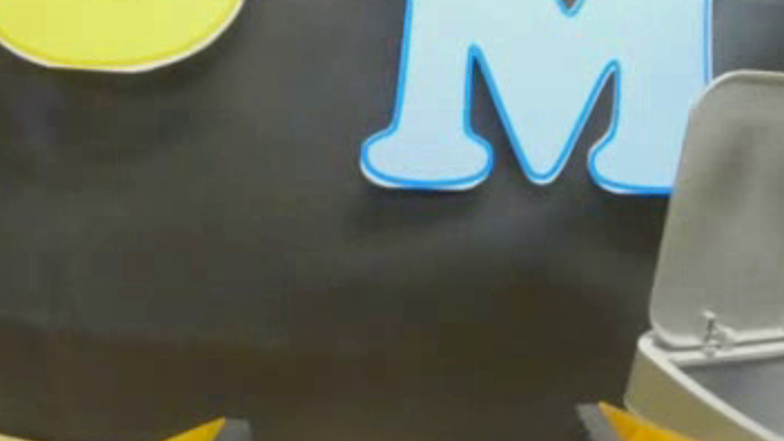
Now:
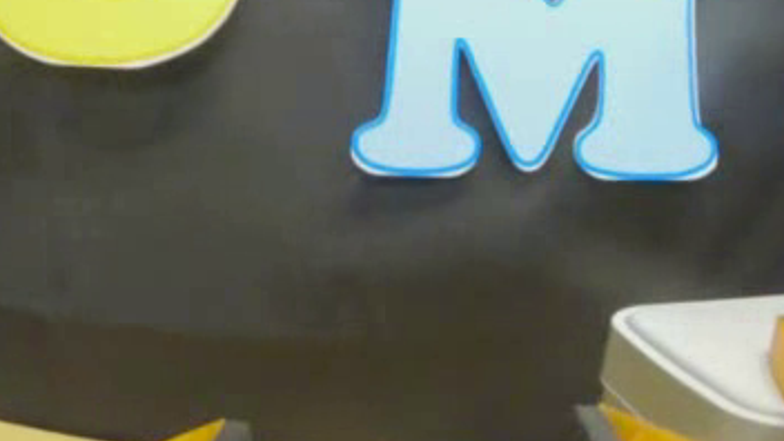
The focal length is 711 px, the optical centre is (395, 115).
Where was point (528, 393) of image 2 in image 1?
[535, 408]
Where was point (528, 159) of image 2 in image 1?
[542, 171]
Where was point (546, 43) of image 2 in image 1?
[562, 52]
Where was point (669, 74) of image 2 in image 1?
[685, 86]
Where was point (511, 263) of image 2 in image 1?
[522, 279]
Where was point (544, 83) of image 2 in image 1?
[559, 94]
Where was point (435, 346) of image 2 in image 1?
[441, 361]
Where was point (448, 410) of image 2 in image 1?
[453, 425]
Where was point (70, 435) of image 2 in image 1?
out of view
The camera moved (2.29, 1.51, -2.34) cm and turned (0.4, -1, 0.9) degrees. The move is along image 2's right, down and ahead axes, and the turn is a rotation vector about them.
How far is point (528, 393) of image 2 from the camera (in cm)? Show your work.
In image 1: (535, 408)
Lens distortion: too large to triangulate
Depth ≈ 73.4 cm
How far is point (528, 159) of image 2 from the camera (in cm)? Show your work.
In image 1: (542, 171)
Lens distortion: too large to triangulate
Depth ≈ 72.5 cm
